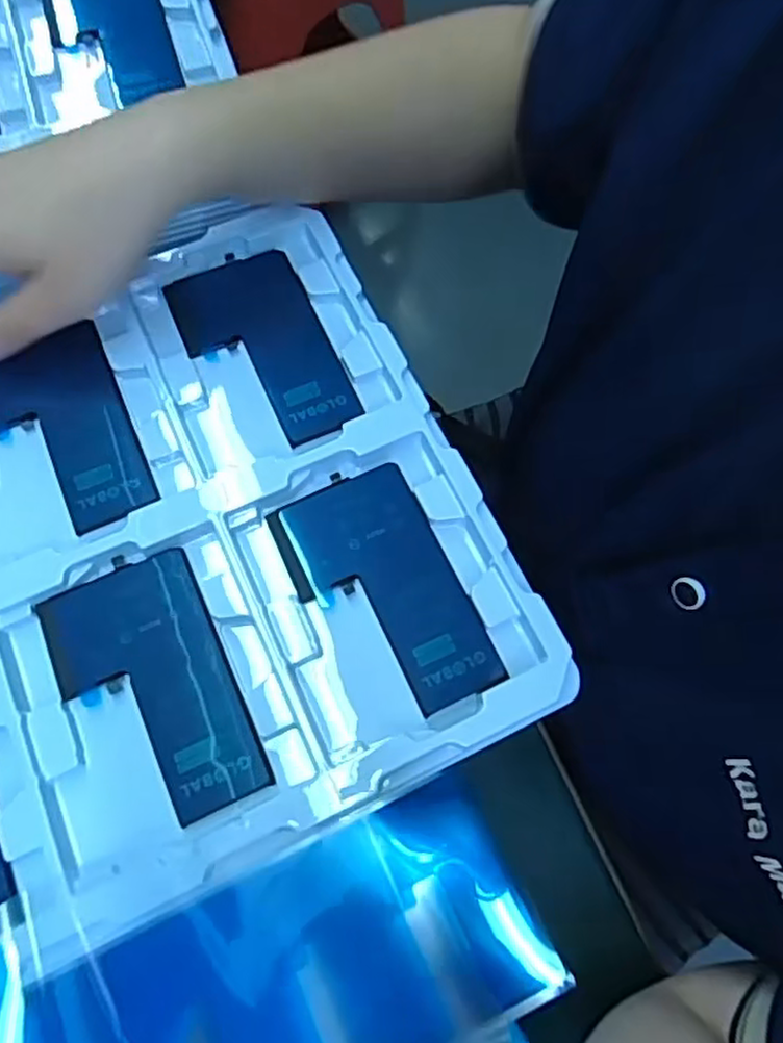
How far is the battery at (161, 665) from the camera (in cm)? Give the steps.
Endpoints: (105, 574), (203, 819)
Actual span ~ 10.8 cm
Span in the image = sqrt((203 - 105)**2 + (819 - 574)**2) = 264 px
Focal length ~ 720 px
Distance = focal length * actual span / span in the image = 720 * 10.8 / 264 = 29.5 cm
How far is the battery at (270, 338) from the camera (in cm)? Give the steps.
Endpoints: (219, 266), (307, 443)
Actual span ~ 9.8 cm
Span in the image = sqrt((307 - 219)**2 + (443 - 266)**2) = 198 px
Distance = focal length * actual span / span in the image = 720 * 9.8 / 198 = 35.6 cm
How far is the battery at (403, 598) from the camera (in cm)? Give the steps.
Endpoints: (325, 487), (445, 709)
Actual span ~ 10.9 cm
Span in the image = sqrt((445 - 325)**2 + (709 - 487)**2) = 252 px
Distance = focal length * actual span / span in the image = 720 * 10.9 / 252 = 31.1 cm
